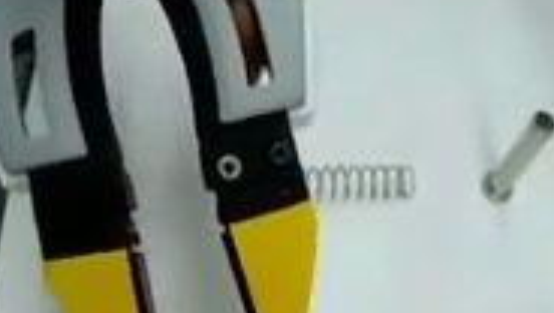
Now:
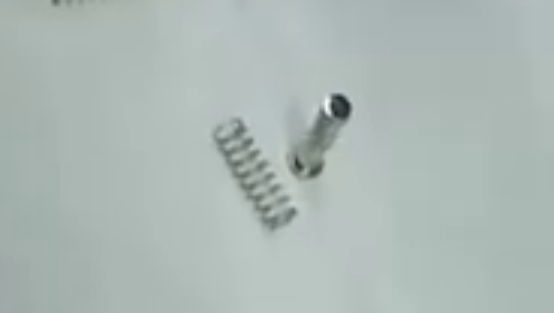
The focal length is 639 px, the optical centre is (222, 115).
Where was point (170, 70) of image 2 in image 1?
[426, 305]
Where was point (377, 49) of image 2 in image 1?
out of view
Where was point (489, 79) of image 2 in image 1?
out of view
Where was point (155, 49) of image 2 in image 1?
[411, 277]
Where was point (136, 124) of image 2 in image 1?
out of view
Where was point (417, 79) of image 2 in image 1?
out of view
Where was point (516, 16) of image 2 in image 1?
out of view
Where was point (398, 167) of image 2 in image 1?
out of view
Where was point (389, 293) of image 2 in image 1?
out of view
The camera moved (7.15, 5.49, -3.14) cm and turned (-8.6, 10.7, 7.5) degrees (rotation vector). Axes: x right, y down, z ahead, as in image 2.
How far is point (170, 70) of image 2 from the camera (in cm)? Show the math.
In image 1: (426, 305)
Lens distortion: too large to triangulate
Depth by eye ~ 31.2 cm
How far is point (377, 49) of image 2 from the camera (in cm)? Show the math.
In image 1: out of view, so can't triangulate
Depth by eye ~ 33.2 cm
